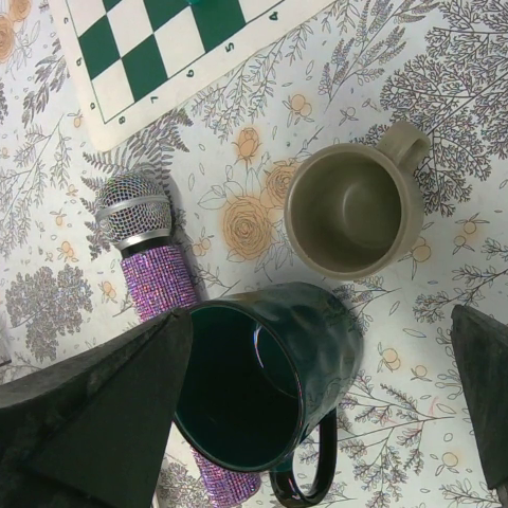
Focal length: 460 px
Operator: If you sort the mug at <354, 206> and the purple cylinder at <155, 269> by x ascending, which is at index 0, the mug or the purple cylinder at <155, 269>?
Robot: The purple cylinder
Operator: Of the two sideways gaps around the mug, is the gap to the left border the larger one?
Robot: Yes
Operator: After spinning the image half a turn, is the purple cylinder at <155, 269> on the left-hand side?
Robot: No
